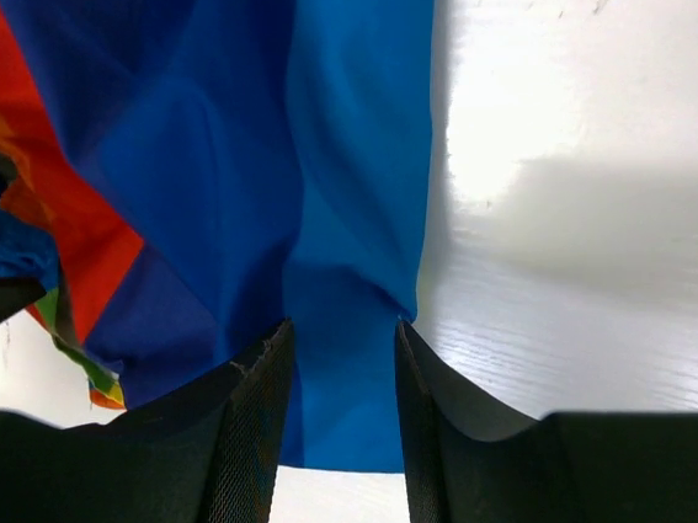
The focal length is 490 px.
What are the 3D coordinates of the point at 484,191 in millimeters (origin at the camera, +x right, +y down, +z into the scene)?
(46, -24, 163)

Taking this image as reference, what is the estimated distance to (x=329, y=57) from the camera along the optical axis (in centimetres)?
15.1

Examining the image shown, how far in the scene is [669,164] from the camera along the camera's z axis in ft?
0.448

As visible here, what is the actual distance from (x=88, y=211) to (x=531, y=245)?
0.191 metres

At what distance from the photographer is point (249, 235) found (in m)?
0.156

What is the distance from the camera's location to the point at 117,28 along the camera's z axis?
0.146m

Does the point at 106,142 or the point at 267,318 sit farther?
the point at 267,318

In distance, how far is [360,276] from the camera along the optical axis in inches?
6.52

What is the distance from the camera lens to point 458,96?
6.27 inches

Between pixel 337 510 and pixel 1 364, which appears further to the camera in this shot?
pixel 1 364

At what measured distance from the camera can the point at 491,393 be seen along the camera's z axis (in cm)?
18.1

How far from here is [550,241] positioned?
15.7 cm

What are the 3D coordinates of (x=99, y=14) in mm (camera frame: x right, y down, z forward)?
(-74, -74, 145)

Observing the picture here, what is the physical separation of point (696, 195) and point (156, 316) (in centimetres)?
19.8

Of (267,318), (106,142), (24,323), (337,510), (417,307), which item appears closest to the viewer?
(106,142)

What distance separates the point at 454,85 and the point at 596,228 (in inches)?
2.55

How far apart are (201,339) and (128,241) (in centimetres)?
5.7

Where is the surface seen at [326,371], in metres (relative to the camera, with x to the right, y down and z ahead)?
(-0.008, 0.040, 0.174)

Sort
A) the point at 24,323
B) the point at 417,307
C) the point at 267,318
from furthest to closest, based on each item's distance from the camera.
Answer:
the point at 24,323
the point at 417,307
the point at 267,318

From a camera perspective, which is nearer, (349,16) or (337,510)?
(349,16)

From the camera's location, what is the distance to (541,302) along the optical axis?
0.164m

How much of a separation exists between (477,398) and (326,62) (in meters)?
0.112

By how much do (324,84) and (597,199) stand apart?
0.304 feet
